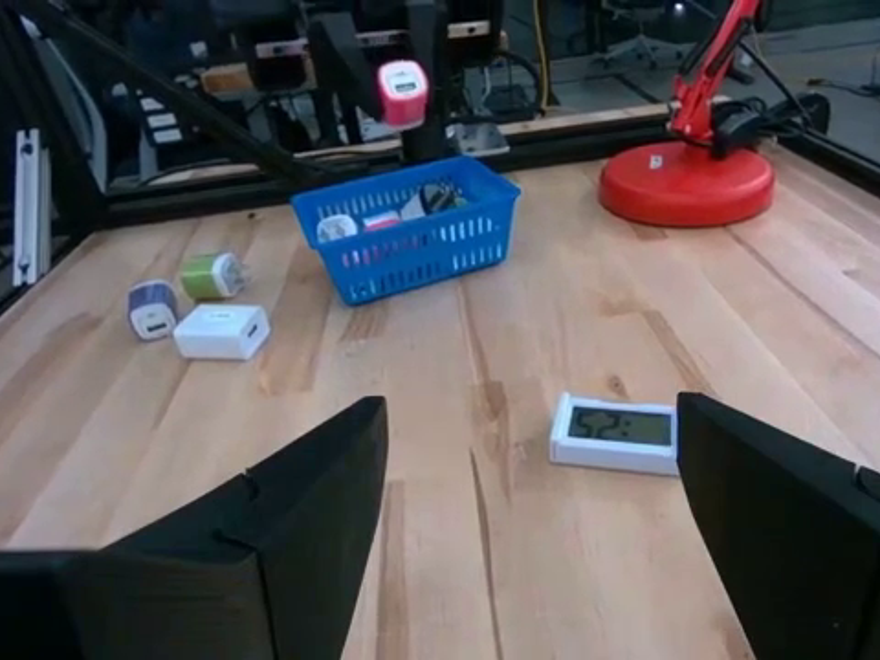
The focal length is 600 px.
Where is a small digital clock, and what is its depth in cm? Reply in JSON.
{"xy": [615, 437], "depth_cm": 27.7}
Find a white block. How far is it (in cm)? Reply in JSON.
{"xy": [224, 330], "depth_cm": 38.0}
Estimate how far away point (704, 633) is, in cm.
21.1
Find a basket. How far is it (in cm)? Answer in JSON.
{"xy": [384, 263], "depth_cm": 41.2}
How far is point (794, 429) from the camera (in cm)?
28.7
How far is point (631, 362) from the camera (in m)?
0.343
